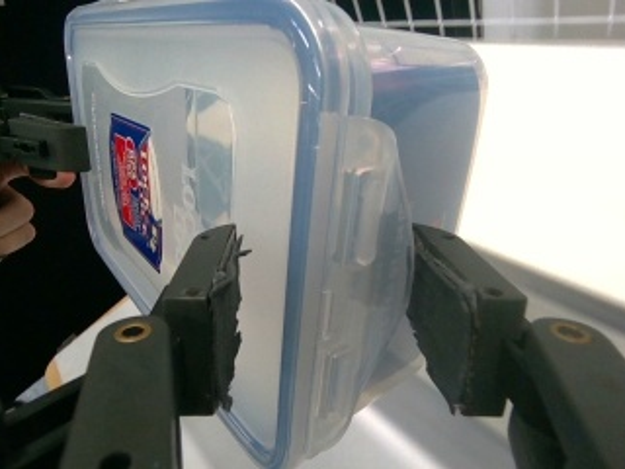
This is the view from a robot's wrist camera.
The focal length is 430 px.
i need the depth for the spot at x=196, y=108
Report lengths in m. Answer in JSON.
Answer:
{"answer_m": 0.132}
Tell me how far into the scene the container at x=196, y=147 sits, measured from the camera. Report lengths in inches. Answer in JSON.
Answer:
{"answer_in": 5.5}
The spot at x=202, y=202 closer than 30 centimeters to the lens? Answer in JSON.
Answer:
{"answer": true}
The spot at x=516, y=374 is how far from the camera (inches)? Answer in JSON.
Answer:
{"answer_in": 2.7}
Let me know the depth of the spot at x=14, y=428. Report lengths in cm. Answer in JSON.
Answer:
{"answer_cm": 5.4}
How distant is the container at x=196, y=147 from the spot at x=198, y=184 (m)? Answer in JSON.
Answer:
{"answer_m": 0.013}
